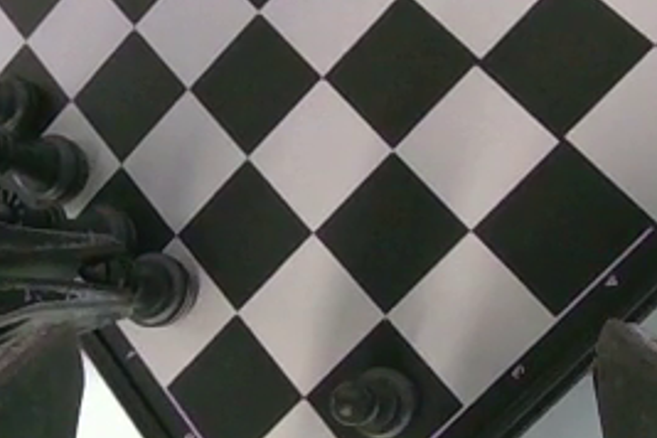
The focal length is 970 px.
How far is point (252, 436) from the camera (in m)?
0.293
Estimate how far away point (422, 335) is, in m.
0.277
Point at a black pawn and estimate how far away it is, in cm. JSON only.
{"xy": [377, 402], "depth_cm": 27.0}
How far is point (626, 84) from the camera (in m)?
0.266
